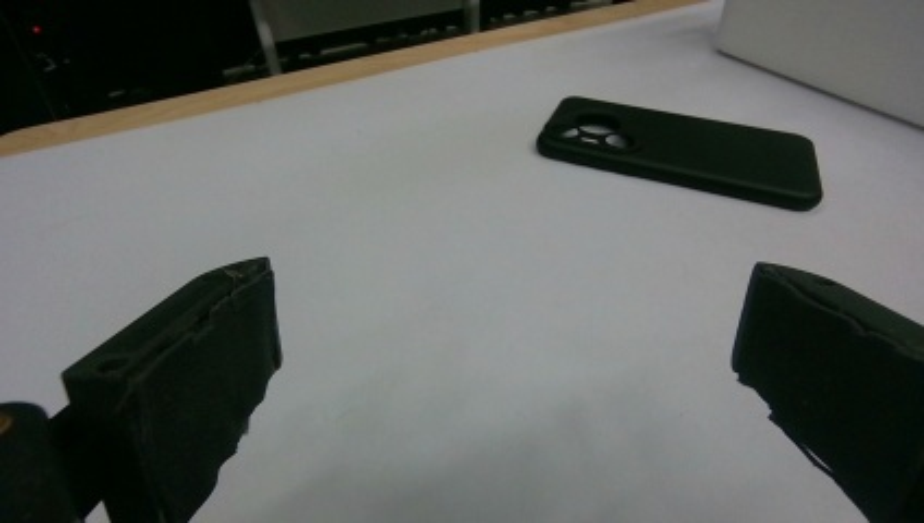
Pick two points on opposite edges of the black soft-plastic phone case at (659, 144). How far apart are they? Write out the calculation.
Actual size ≈ 16.2 cm
Edges: (547, 122), (819, 177)
Apparent size = √((819 − 547)² + (177 − 122)²) = 278 px
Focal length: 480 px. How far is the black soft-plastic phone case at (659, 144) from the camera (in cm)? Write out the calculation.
Depth = focal length × actual size / apparent size = 480 × 16.2 / 278 = 28.0 cm
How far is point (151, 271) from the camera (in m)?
0.236
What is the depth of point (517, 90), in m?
0.379
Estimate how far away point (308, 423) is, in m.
0.176
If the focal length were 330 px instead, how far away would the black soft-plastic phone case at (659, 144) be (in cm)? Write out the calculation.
Depth = focal length × actual size / apparent size = 330 × 16.2 / 278 = 19.2 cm
